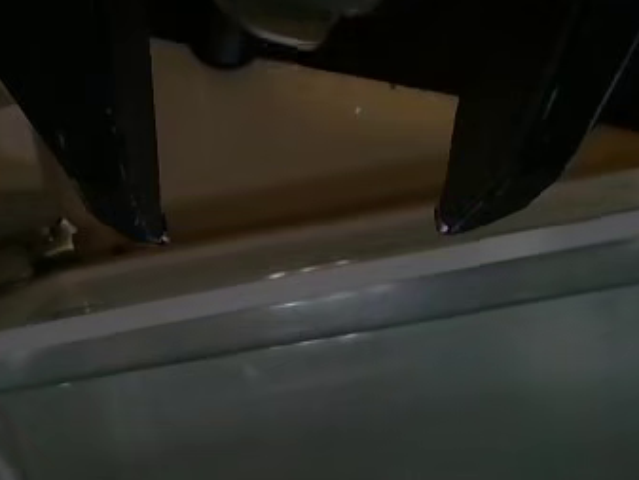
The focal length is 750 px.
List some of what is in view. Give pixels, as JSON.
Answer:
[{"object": "clear bin", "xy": [391, 431]}]

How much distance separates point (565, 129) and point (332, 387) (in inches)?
10.49

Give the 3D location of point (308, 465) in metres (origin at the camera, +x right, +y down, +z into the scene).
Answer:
(-0.005, 0.105, 0.344)

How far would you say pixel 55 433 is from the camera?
12.99 inches

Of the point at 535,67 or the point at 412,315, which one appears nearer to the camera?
the point at 535,67

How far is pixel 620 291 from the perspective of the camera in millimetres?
356

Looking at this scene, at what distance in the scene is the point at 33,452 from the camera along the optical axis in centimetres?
32.9

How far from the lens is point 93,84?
8.0 cm

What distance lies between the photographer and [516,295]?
34.9 cm

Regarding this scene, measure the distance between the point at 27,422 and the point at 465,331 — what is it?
0.20m

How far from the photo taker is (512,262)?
13.66 inches

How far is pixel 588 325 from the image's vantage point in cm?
35.5

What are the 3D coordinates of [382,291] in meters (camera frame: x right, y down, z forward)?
(0.027, 0.023, 0.338)

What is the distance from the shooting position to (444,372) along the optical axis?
13.70 inches

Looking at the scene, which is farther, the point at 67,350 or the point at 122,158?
the point at 67,350

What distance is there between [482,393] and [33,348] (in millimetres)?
206

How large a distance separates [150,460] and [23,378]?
69 millimetres

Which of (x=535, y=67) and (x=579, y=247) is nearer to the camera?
(x=535, y=67)
